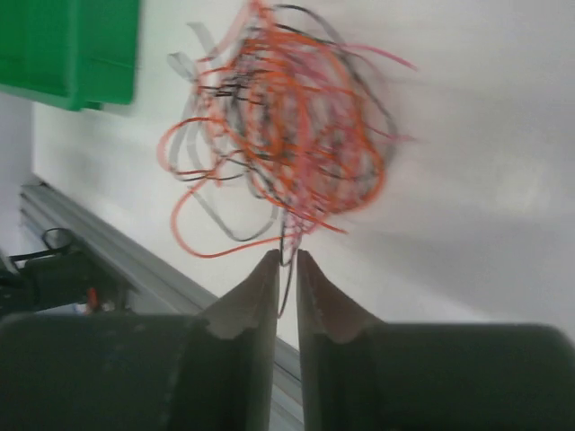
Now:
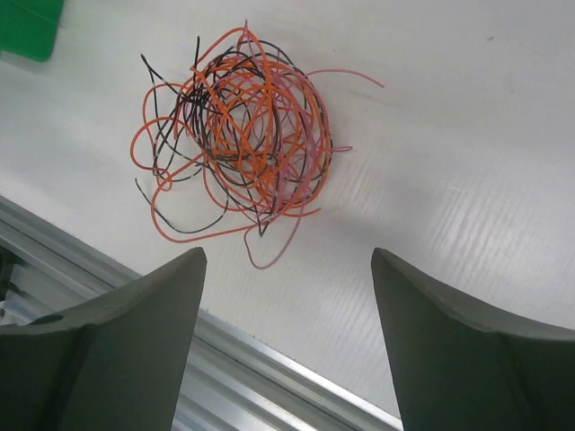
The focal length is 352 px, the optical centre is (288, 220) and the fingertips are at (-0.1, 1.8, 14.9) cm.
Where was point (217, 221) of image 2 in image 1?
[266, 227]
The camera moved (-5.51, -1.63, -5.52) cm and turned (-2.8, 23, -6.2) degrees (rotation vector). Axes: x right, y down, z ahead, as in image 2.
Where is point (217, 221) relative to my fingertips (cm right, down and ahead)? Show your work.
Match in image 1: (266, 227)
Lens distortion: small
Corrected for the turn = (266, 227) rotated by (2.8, -23, 6.2) degrees = (112, 198)
Disparity in x = 112 - 217 = -105 px
Pixels from centre = 112 - 288 = -176 px
Depth = (focal length * move right - pixels from centre * move ahead) / disparity = (352 * (-5.51) - (-176) * (-5.52)) / (-105) = (-1939.52 - 971.52) / (-105) = -2911.04 / (-105) = 27.7 cm
Right of the camera = (x - centre x) * depth / focal length = (217 - 288) * 27.7 / 352 = -5.6 cm
Down from the camera = (y - centre y) * depth / focal length = (221 - 220) * 27.7 / 352 = 0.1 cm
From the fingertips = (right, down, depth) - fingertips = (-5.6, 0.1, 27.7) - (-0.1, 1.8, 14.9) = (-5.5, -1.7, 12.8) cm
If I closed now, would that point be between the fingertips? no
